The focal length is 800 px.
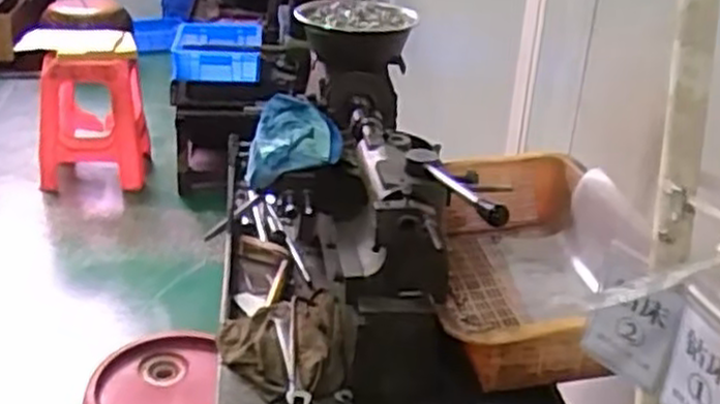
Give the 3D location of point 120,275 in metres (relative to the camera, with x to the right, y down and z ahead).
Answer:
(-0.793, 0.243, 2.630)

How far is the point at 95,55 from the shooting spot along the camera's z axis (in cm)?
277.4

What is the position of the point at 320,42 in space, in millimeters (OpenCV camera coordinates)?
(-57, -225, 1124)

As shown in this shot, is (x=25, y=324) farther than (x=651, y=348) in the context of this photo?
Yes

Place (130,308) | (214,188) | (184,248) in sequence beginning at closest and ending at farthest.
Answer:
(130,308) → (184,248) → (214,188)

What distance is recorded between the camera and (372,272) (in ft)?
2.882

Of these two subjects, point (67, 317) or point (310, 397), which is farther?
point (67, 317)

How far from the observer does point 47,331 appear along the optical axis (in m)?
2.679

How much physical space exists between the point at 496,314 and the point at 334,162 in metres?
0.285

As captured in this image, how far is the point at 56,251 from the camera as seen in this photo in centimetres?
271.8

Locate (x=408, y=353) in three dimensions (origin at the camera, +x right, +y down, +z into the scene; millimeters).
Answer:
(50, 163, 890)

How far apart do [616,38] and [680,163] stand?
1170mm

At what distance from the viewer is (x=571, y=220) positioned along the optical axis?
120.5 centimetres

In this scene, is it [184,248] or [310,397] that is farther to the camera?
[184,248]

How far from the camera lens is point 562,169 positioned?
1194 millimetres

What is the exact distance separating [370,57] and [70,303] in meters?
1.920

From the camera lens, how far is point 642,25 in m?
1.544

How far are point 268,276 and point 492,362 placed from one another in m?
0.384

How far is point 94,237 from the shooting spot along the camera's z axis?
2839mm

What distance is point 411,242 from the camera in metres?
0.865

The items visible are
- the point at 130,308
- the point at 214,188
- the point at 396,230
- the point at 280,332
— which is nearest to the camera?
the point at 396,230

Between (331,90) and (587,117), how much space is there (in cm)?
76.6

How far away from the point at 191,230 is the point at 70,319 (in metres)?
0.504
